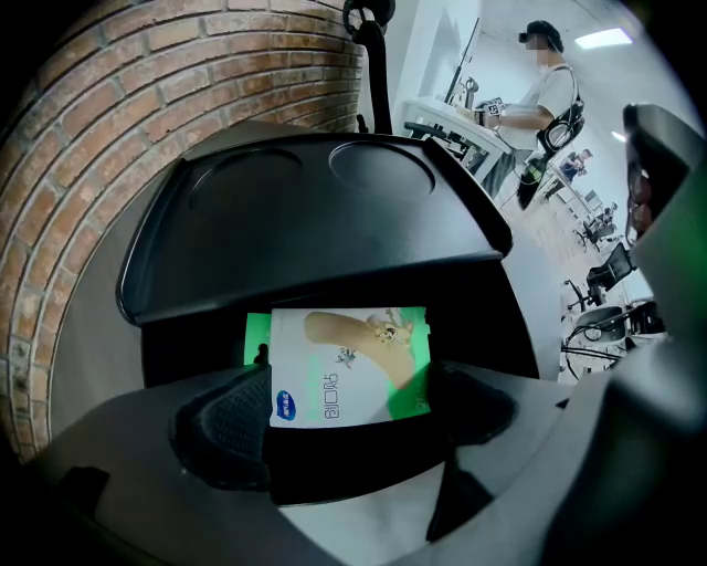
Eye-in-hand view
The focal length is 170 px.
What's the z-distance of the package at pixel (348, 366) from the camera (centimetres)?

Approx. 7.8 cm.

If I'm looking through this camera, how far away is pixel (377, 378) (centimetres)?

Approx. 7.7 cm.

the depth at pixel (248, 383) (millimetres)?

Approx. 54 mm.

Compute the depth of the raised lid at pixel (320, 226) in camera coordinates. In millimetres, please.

Approx. 84 mm.

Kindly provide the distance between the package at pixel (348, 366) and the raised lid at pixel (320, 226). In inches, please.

Approx. 2.9 in.

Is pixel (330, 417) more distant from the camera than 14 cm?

No.

